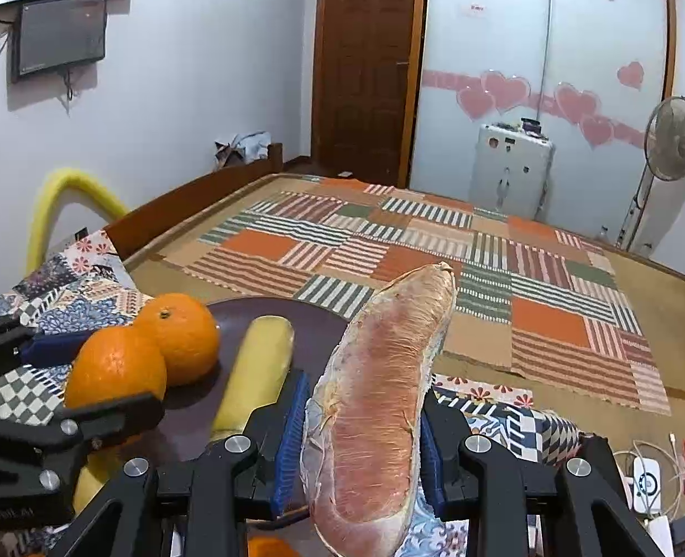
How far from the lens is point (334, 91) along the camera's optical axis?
2457mm

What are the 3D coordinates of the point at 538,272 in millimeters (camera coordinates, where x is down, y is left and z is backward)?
(-20, -501, -778)

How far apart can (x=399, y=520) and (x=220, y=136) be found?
211.8 cm

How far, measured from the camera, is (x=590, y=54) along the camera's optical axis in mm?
1189

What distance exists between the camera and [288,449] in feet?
0.254

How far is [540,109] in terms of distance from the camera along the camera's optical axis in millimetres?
1494

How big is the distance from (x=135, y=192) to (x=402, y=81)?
6.414 ft

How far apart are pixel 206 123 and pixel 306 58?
1.247 metres

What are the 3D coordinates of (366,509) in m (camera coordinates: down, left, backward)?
(0.061, -0.006, -0.076)

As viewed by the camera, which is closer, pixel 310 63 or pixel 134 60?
pixel 134 60

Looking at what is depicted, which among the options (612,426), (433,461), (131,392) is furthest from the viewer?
(612,426)

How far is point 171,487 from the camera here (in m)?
0.061

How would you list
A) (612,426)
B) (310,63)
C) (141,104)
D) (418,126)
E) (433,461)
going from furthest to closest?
(310,63) → (418,126) → (141,104) → (612,426) → (433,461)

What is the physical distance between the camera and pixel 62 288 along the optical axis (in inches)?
13.65

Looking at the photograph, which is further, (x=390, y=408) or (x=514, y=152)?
(x=514, y=152)

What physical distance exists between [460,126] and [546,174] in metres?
0.598

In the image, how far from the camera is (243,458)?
0.224 ft

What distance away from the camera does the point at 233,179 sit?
111.5 centimetres

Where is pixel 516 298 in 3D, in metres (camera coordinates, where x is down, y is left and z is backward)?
(0.041, -0.377, -0.675)

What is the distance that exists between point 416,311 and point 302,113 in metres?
2.919

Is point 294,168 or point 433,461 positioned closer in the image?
point 433,461

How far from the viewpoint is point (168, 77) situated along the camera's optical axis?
131.1 centimetres

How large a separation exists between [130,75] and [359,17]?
1803 mm
